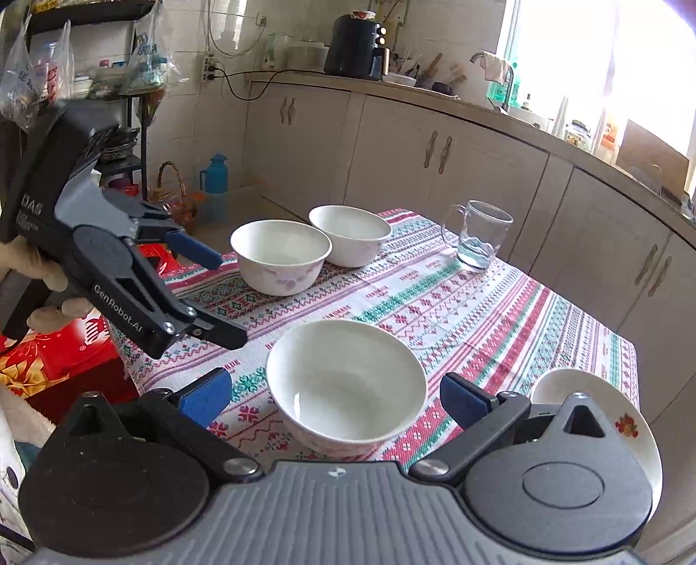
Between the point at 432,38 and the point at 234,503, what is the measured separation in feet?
6.131

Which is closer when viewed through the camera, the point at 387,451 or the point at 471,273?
the point at 387,451

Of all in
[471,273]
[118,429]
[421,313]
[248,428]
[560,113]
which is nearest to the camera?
[118,429]

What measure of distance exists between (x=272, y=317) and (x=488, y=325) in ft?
0.850

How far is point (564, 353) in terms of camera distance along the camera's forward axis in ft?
1.154

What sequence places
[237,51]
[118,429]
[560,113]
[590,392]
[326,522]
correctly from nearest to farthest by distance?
[326,522], [118,429], [590,392], [560,113], [237,51]

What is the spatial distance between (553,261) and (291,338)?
3.187 feet

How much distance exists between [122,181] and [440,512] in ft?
5.526

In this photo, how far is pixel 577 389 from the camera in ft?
0.827

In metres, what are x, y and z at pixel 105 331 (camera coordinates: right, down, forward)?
(-0.356, 0.050, 0.405)

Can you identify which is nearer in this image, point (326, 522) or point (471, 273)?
point (326, 522)

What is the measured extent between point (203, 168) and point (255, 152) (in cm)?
31.7

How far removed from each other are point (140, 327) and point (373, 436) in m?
0.170

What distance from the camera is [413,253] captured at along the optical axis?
0.500 metres

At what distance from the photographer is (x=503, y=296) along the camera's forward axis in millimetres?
438

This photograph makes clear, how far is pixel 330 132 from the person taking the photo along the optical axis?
1.301 metres

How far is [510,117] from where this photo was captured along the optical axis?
0.765 metres

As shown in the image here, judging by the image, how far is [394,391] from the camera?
235 millimetres

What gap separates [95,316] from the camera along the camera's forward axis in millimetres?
430

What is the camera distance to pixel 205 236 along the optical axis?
1.523m

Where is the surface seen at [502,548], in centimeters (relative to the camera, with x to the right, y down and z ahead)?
(2.3, 3.5, 3.1)

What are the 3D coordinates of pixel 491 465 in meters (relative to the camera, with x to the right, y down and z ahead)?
(0.030, 0.032, 0.051)
